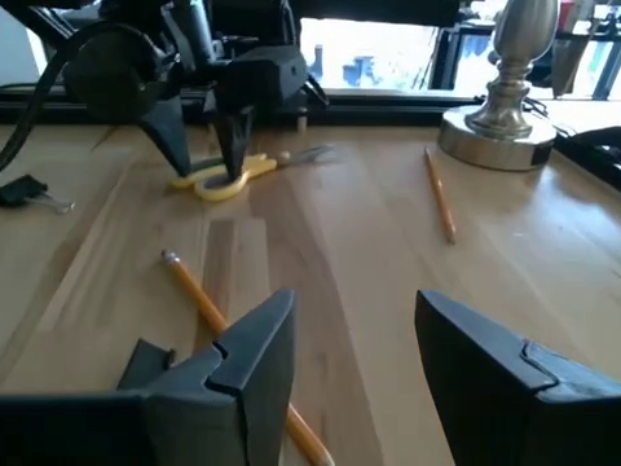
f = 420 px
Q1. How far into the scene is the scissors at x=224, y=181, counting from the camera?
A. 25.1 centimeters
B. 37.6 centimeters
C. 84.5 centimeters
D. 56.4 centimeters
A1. B.

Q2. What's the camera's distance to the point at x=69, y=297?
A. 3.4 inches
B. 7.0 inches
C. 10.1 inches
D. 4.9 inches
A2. C.

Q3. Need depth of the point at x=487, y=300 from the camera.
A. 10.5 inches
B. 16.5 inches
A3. A.

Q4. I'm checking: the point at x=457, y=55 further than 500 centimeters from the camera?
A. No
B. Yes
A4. A.

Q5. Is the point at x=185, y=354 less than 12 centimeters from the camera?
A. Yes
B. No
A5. B.

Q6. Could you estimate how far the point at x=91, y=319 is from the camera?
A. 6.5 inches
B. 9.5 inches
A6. B.

